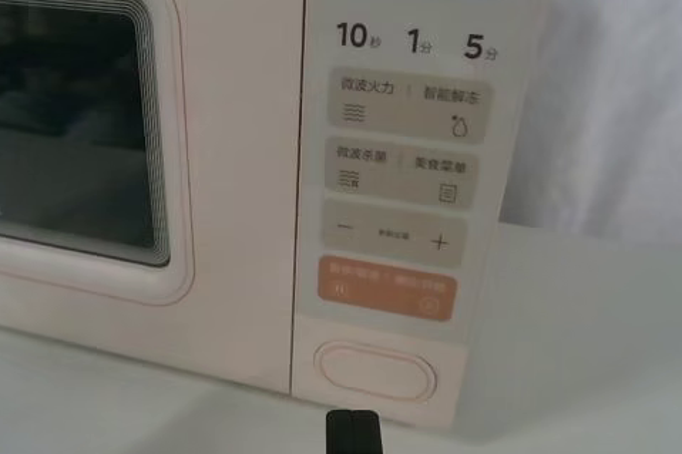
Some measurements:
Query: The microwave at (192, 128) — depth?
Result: About 22.9 cm.
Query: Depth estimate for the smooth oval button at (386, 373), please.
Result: I'd estimate 25.8 cm.
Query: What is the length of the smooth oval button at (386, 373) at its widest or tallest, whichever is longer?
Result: Somewhere around 5.6 cm.
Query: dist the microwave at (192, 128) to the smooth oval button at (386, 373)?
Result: Somewhere around 13.8 cm.
